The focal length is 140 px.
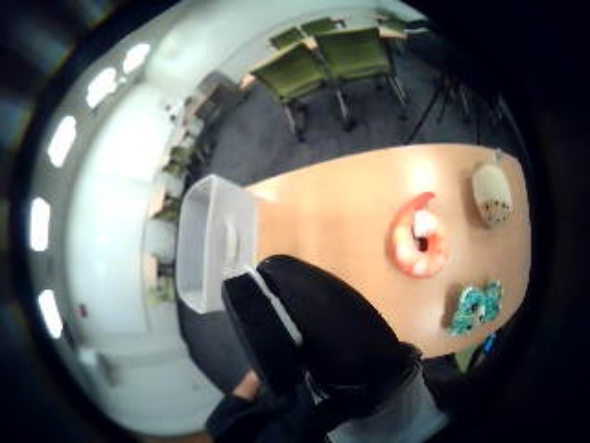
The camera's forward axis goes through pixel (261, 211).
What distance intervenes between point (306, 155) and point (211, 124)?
222.5 cm

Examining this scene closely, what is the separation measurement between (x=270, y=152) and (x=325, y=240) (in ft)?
3.959

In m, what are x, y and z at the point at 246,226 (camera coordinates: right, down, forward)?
(-0.042, 0.037, 0.369)

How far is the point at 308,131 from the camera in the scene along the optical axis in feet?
3.582

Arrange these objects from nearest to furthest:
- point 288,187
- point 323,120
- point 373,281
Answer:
1. point 373,281
2. point 288,187
3. point 323,120

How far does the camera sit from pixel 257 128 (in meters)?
1.522

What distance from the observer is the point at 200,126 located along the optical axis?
7.707 ft

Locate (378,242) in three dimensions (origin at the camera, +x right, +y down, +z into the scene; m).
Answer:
(0.215, 0.057, 0.214)

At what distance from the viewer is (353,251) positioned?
0.790 feet

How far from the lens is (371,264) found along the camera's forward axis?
21.5cm

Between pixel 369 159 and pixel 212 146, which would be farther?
pixel 212 146

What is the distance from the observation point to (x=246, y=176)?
1426 millimetres

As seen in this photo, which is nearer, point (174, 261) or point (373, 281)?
point (373, 281)

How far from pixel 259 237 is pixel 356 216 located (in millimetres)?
246

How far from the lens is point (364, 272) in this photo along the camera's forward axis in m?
0.220

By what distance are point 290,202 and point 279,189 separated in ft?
0.160

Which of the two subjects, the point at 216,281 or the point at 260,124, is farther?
the point at 260,124

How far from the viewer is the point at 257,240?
1.274 feet

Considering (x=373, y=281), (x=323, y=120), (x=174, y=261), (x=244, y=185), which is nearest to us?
(x=373, y=281)

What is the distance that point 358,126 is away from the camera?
0.825 metres

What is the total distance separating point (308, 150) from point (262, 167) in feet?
1.494

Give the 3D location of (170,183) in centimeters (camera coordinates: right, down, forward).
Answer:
(-148.6, -45.9, 204.7)

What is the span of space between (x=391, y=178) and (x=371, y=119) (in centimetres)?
100.2
